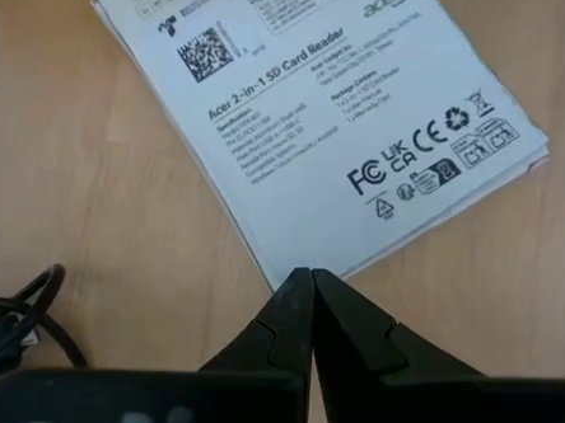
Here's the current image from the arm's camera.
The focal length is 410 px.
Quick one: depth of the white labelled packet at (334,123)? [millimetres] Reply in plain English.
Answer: Maybe 123 millimetres.
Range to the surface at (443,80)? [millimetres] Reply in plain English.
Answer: Roughly 123 millimetres from the viewpoint.
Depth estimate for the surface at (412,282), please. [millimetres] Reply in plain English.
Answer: About 128 millimetres from the camera.
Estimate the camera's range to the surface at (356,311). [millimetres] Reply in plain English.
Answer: About 79 millimetres.
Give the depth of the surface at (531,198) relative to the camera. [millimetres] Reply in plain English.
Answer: Estimated at 131 millimetres.
